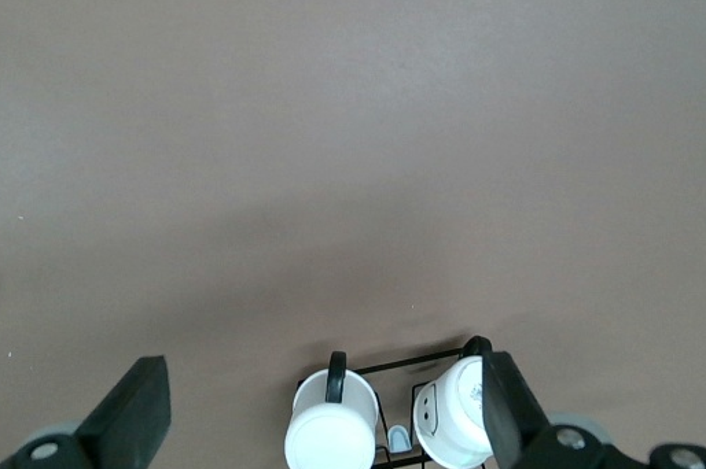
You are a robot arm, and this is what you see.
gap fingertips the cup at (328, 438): 37.3 cm
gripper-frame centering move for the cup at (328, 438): left 1.7 cm / down 22.4 cm
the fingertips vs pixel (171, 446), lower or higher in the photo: higher
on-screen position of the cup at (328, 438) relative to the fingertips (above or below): below
